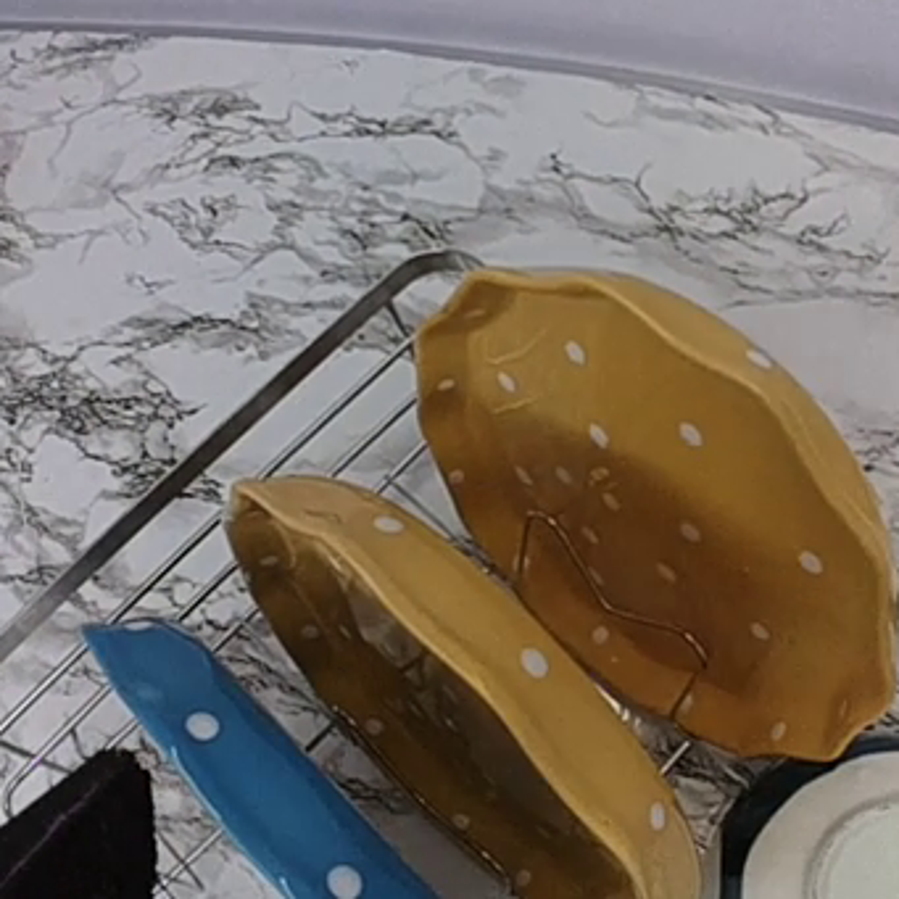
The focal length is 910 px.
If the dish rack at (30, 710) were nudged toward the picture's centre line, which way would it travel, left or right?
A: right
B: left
A

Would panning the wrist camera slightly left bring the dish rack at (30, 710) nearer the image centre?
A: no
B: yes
B

